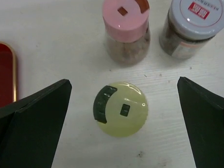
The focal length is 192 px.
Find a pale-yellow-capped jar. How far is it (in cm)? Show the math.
Location: (120, 109)
Edges: (93, 109), (147, 109)
Apparent size = 147 − 93 = 54 px
Real size ≈ 4.6 cm
Distance = focal length × real size / apparent size = 192 × 4.6 / 54 = 16.4 cm
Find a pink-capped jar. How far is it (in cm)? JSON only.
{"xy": [125, 13], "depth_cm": 18.4}
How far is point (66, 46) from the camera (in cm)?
28.8
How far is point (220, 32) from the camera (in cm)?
29.1
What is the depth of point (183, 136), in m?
0.25
